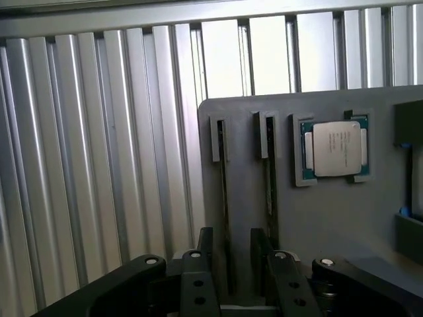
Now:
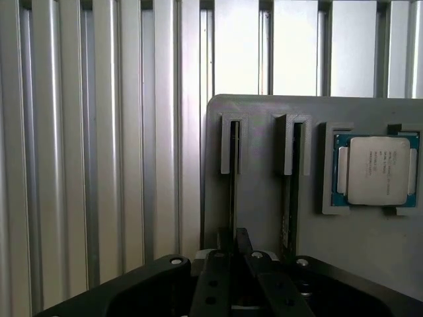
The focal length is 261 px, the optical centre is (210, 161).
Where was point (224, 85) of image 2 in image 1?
[215, 90]
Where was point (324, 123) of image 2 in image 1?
[291, 115]
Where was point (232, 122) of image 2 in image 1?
[218, 121]
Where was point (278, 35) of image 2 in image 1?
[254, 45]
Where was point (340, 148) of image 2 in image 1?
[306, 133]
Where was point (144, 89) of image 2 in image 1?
[151, 99]
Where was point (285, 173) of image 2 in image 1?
[263, 157]
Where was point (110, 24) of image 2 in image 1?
[119, 48]
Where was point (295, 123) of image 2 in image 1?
[266, 118]
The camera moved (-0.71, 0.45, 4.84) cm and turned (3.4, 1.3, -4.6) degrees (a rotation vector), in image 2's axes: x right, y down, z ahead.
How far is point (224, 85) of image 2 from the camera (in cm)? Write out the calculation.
In image 1: (215, 90)
Lens distortion: small
Without the rotation = (215, 90) rotated by (-3.4, -1.3, 4.6) degrees = (214, 107)
Disparity in y = 107 - 85 = 22 px
Pixels from centre = 107 - 161 = -54 px
Depth = (focal length * move down - pixels from centre * move ahead) / disparity = (261 * 0.45 - (-54) * 4.84) / 22 = (117.45 - (-261.36)) / 22 = 378.81 / 22 = 17.2 cm
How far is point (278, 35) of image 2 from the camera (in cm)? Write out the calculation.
In image 1: (254, 45)
Lens distortion: small
Without the rotation = (254, 45) rotated by (-3.4, -1.3, 4.6) degrees = (255, 67)
Disparity in y = 67 - 35 = 32 px
Pixels from centre = 67 - 161 = -94 px
Depth = (focal length * move down - pixels from centre * move ahead) / disparity = (261 * 0.45 - (-94) * 4.84) / 32 = (117.45 - (-454.96)) / 32 = 572.41 / 32 = 17.9 cm
